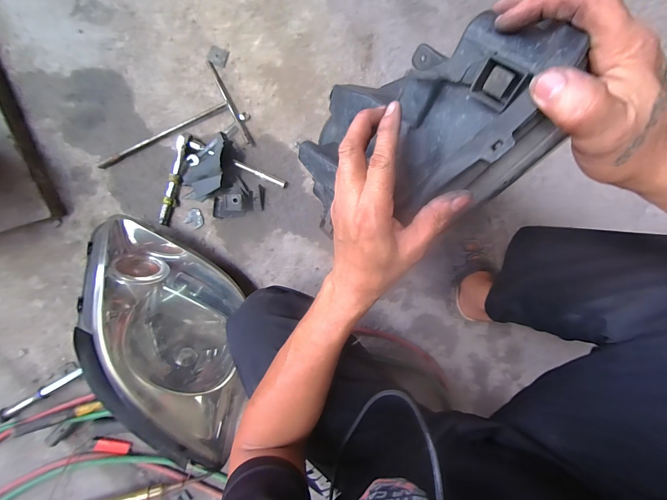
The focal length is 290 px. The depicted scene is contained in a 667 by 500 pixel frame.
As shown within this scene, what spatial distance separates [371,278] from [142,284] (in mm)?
446

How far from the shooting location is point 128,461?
64.3cm

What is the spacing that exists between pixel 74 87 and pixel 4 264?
0.395m

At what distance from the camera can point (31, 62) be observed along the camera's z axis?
22.59 inches

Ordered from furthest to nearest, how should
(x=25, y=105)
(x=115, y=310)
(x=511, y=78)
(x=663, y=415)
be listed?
(x=25, y=105) → (x=115, y=310) → (x=663, y=415) → (x=511, y=78)

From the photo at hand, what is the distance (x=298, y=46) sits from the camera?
60.8cm

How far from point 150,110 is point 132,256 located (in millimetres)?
300

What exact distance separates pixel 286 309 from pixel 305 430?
151mm

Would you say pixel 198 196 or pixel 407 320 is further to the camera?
pixel 407 320

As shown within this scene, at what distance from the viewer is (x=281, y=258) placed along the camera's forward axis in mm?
646

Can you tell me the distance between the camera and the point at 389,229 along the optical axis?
0.232 meters

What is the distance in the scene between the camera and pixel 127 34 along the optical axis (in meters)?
0.584

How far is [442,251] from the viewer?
63.8 centimetres

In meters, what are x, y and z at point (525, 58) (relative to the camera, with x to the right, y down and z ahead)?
(0.124, -0.123, 0.189)

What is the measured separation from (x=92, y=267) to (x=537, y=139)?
60.9 centimetres

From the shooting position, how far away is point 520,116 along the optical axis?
0.190 m

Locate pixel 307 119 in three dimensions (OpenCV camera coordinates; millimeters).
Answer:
(-55, -276, 623)

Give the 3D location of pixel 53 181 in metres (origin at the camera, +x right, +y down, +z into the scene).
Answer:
(-0.556, -0.135, 0.585)

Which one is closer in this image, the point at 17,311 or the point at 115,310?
the point at 115,310

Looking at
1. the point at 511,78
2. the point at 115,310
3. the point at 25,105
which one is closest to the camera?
the point at 511,78

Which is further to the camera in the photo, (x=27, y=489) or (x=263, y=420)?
(x=27, y=489)

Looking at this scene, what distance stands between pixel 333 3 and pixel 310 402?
0.721 m

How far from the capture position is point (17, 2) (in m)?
0.566
